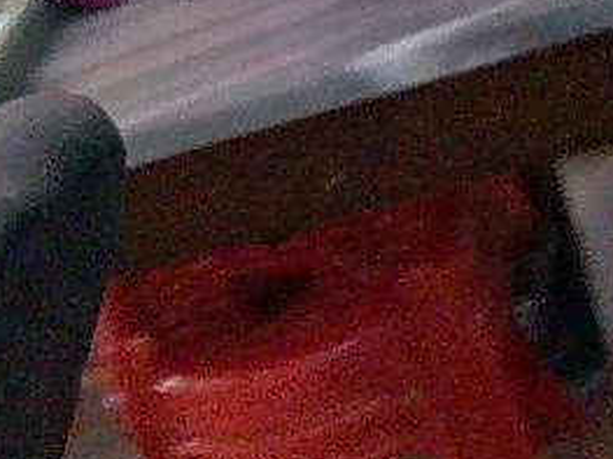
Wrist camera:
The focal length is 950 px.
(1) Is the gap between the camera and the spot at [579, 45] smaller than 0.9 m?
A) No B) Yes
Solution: B
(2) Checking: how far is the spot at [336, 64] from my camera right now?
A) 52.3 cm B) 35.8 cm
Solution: B
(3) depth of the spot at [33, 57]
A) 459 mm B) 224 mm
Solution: A
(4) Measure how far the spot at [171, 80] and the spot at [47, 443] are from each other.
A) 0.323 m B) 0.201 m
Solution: A
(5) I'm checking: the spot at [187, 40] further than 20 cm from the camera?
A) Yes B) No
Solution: A
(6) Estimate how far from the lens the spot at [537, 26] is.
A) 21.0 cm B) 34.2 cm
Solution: B
